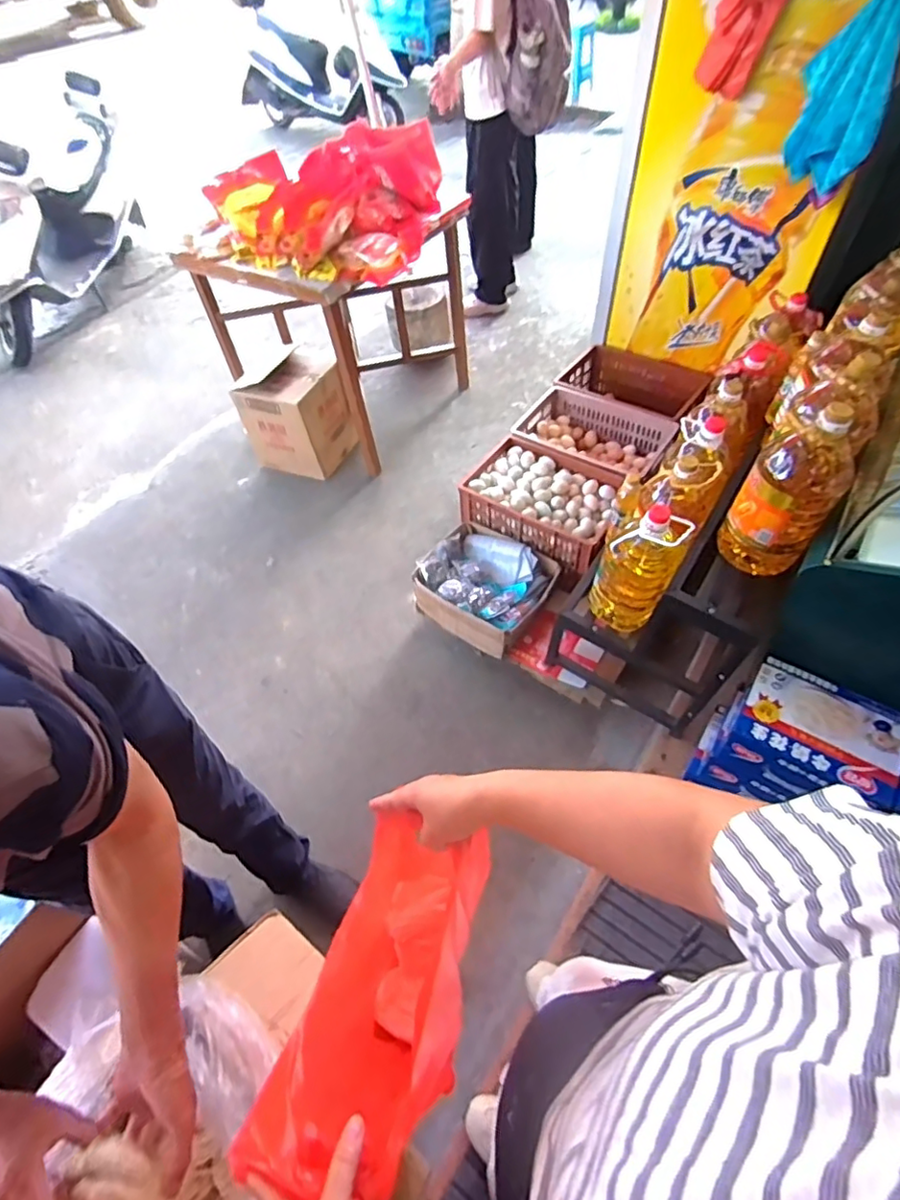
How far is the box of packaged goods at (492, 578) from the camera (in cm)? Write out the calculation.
Edge pixels: (424, 556), (532, 619)
Real size ≈ 37.3 cm
Apparent size = √((532 − 424)² + (619 − 556)²) = 125 px
Focal length ≈ 570 px
Depth = focal length × real size ÷ apparent size = 570 × 37.3 ÷ 125 = 170.1 cm
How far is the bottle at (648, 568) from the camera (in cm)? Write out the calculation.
Edge pixels: (670, 505), (601, 624)
Real size ≈ 30.5 cm
Apparent size = √((670 − 601)² + (624 − 505)²) = 138 px
Depth = focal length × real size ÷ apparent size = 570 × 30.5 ÷ 138 = 126.0 cm
